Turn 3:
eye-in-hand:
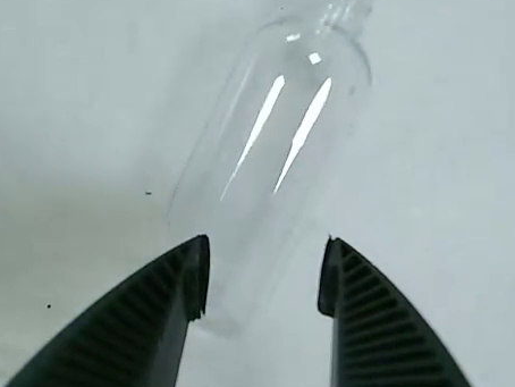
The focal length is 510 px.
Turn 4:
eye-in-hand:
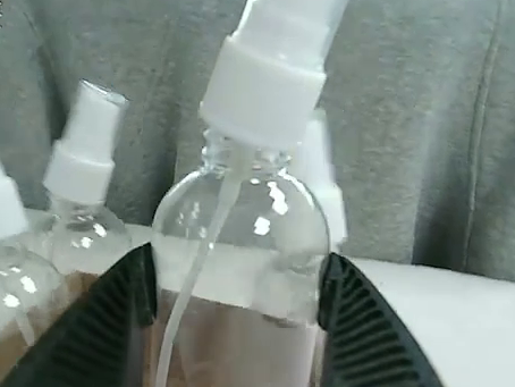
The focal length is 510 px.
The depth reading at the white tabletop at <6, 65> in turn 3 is 0.177 metres.
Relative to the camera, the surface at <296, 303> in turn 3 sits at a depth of 0.194 metres.
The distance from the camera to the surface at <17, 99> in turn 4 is 0.398 metres.
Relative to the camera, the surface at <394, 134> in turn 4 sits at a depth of 0.322 metres.
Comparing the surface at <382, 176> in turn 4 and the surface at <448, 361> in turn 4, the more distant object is the surface at <382, 176> in turn 4.
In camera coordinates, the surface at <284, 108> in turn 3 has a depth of 0.188 metres.
